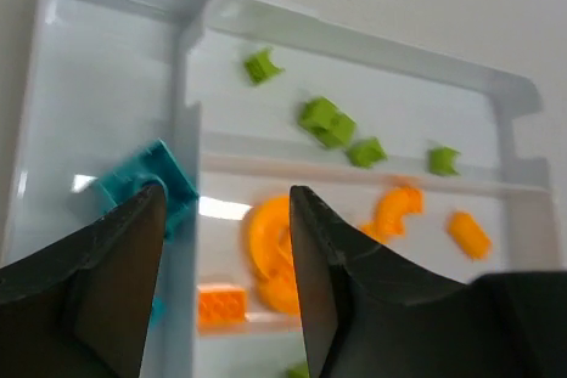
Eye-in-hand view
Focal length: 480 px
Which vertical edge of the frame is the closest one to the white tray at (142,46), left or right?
left
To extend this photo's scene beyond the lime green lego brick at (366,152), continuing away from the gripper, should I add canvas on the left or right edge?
right
